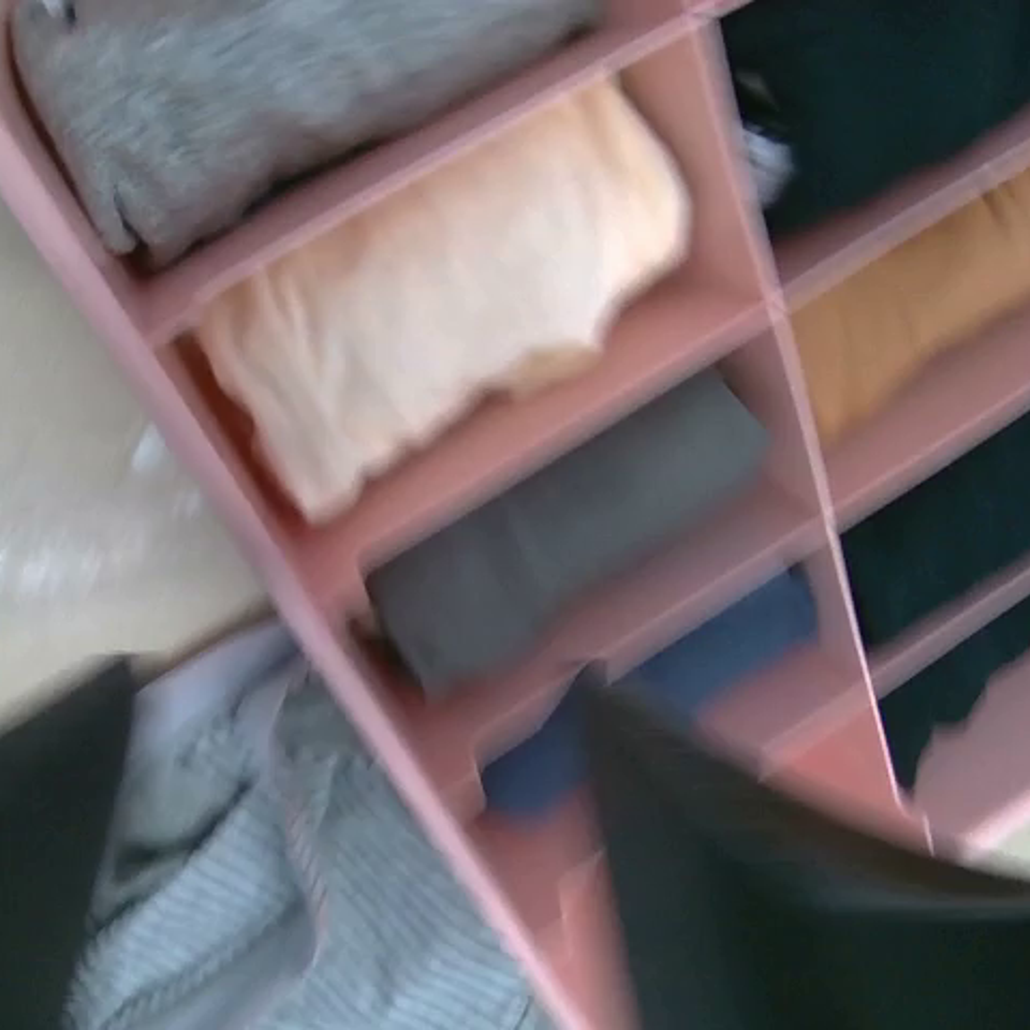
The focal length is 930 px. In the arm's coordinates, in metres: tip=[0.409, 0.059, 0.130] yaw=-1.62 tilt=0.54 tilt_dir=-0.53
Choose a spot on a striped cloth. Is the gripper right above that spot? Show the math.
Striped cloth: at (284, 913)
Spot straight below the gripper: (303, 559)
Gap right in the image ≈ 0.002 m
Gap up in the image ≈ -0.154 m
Image right, in the arm's axes = (cos(yaw), sin(yaw)) = (cos(-1.62), sin(-1.62)) = (-0.049, -0.999)
Image up, in the arm's axes = (-sin(yaw), cos(yaw)) = (0.999, -0.049)
Move = gap right × image right + gap up × image up = 0.002 × (-0.049, -0.999) + (-0.154) × (0.999, -0.049) = (-0.154, 0.006) m
Target = tip + move = (0.409, 0.059) + (-0.154, 0.006) = (0.255, 0.065) m
Distance to move = √((-0.154)² + 0.006²) = 0.154 m
Lined up (within 0.02 m)? 0.154 ≥ 0.02, so no
